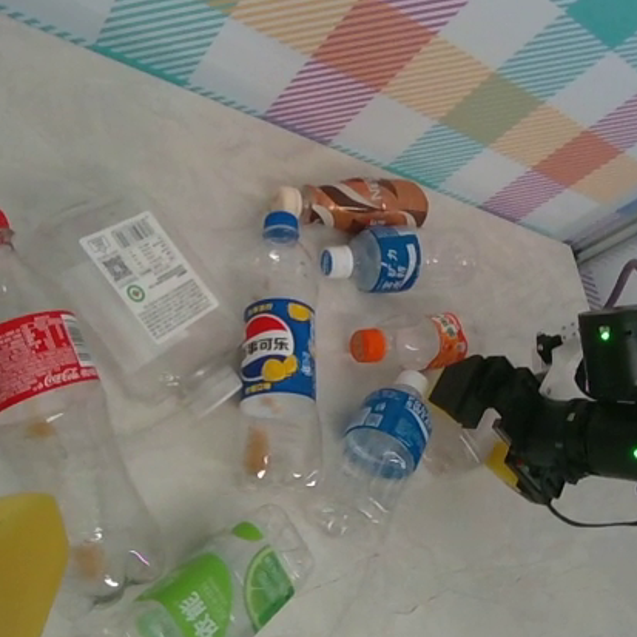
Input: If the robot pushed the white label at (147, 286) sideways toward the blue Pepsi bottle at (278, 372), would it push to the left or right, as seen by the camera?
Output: right
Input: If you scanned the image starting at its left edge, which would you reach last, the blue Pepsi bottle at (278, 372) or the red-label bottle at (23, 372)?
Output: the blue Pepsi bottle
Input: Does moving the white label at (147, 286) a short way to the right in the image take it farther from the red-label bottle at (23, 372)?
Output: yes
